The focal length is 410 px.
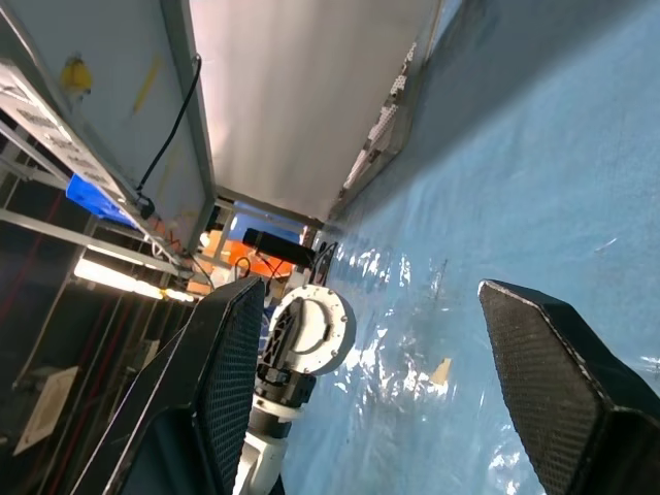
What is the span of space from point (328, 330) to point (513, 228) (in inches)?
6.78

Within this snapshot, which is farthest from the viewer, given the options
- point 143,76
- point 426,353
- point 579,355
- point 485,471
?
point 143,76

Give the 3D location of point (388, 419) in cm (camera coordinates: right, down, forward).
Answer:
(6.5, 16.7, 40.8)

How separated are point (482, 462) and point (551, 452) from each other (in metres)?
0.215

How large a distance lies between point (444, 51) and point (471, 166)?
378 millimetres

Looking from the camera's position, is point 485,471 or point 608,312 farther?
point 485,471

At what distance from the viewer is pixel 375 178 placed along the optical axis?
0.894 metres

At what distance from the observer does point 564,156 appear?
279mm

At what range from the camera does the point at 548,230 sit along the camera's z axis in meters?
0.271

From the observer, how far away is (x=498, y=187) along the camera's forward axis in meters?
0.355

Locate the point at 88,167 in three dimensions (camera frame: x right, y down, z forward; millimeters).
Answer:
(-266, -96, 458)

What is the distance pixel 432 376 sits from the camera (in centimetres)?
35.4

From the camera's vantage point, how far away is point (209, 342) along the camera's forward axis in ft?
0.230

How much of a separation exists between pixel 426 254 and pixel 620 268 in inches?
10.14

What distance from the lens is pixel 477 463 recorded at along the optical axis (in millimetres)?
259

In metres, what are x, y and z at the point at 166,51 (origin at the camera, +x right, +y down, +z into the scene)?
(-0.225, -0.289, 0.580)

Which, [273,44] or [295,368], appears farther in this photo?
[273,44]

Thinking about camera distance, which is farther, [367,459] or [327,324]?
[367,459]

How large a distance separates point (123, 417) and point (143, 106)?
0.586 metres

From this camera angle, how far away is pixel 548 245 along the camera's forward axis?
26.6cm

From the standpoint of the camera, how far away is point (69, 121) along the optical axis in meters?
0.356

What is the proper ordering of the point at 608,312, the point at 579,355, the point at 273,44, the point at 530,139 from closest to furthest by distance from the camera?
the point at 579,355, the point at 608,312, the point at 530,139, the point at 273,44

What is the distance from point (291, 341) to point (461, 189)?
0.236 meters
